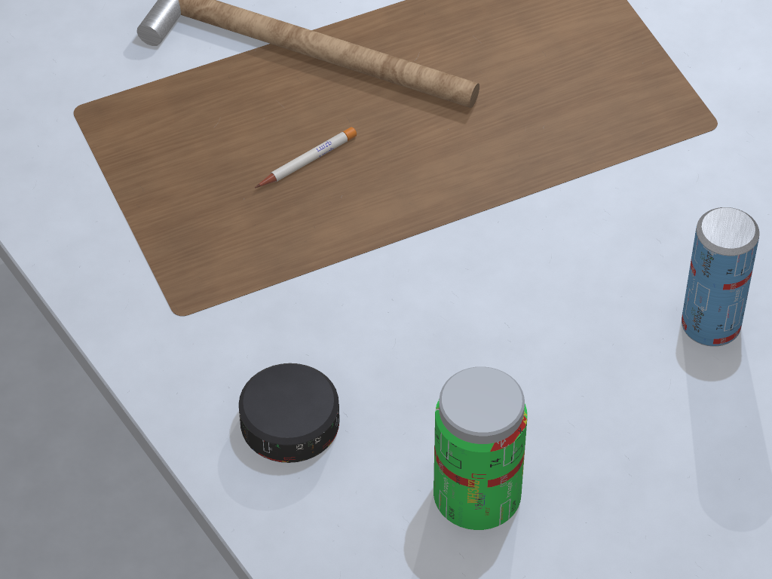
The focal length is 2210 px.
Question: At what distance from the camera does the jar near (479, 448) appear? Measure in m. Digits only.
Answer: 1.73

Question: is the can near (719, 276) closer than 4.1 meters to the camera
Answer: Yes

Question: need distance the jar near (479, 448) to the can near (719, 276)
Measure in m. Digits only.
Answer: 0.28

